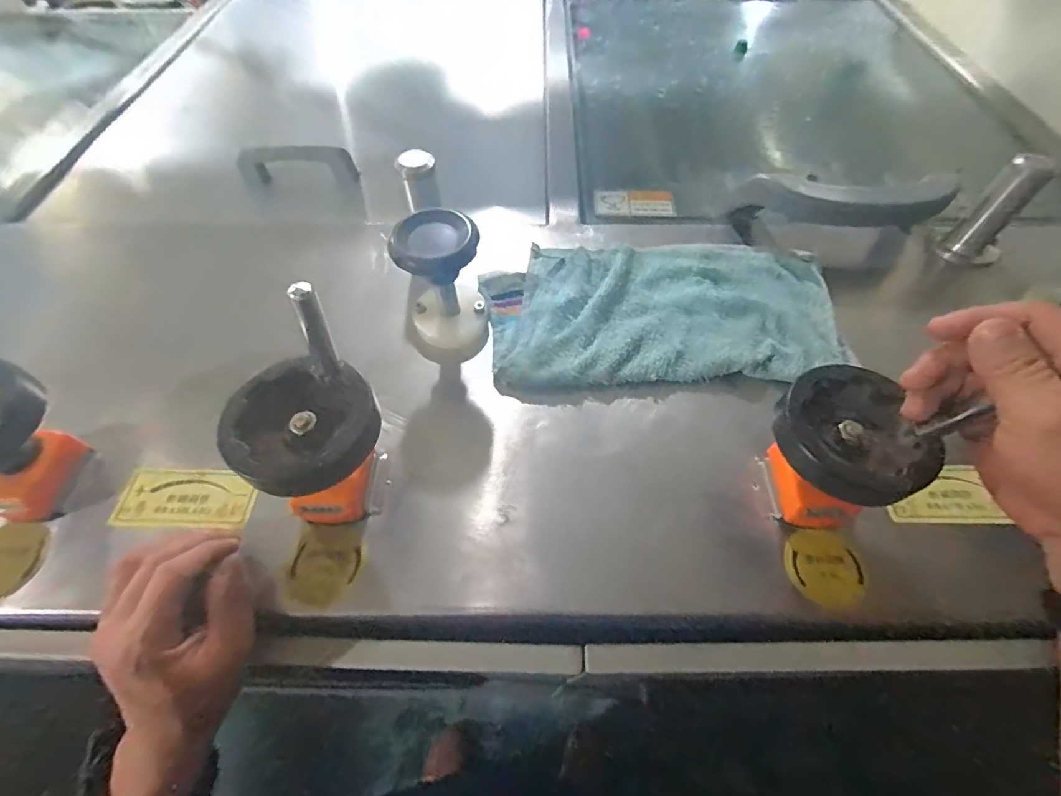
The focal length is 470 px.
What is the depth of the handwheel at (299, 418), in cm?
32.8
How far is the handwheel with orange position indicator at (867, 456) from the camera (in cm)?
34.6
